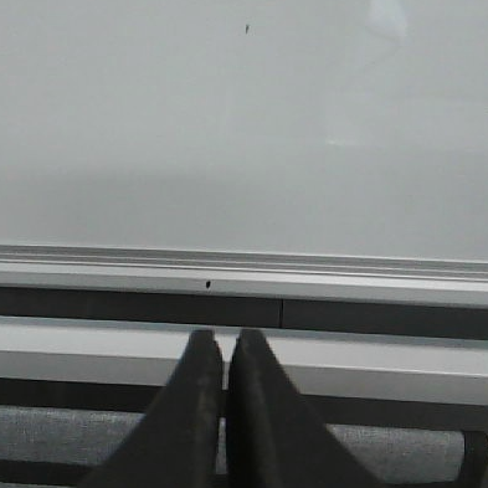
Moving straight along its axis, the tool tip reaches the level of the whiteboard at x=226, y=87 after 10.9 centimetres.
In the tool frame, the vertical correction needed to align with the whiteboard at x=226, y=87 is 3.5 centimetres up.
